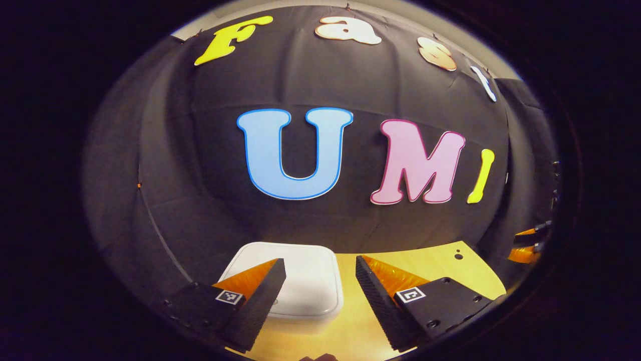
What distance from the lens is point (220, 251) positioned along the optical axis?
60.1cm

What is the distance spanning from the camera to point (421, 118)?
392mm

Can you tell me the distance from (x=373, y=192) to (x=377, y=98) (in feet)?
1.090

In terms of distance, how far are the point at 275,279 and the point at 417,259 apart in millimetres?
755

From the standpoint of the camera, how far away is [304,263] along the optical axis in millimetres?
262

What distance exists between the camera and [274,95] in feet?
1.252

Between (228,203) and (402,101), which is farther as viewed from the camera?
(228,203)

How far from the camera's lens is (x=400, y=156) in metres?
0.435

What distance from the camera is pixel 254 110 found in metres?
0.393

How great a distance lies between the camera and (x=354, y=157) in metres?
0.452

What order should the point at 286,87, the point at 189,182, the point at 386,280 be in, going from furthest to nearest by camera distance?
the point at 189,182
the point at 286,87
the point at 386,280

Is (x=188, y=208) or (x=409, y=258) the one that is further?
(x=409, y=258)

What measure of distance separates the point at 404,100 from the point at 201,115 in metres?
0.655

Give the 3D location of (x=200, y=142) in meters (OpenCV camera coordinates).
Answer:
(-0.413, -0.162, 0.420)

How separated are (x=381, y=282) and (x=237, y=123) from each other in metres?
0.511

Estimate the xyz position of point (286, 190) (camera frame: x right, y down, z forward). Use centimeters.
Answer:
(-10.6, 2.5, 49.2)

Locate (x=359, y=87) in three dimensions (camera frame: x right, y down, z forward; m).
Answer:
(0.113, -0.313, 0.377)

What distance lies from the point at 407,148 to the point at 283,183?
401 mm

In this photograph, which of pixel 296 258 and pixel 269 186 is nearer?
pixel 296 258

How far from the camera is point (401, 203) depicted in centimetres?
50.5

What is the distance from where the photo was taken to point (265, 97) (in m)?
0.382

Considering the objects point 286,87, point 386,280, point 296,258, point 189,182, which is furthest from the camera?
point 189,182

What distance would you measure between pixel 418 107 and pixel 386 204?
38.7cm
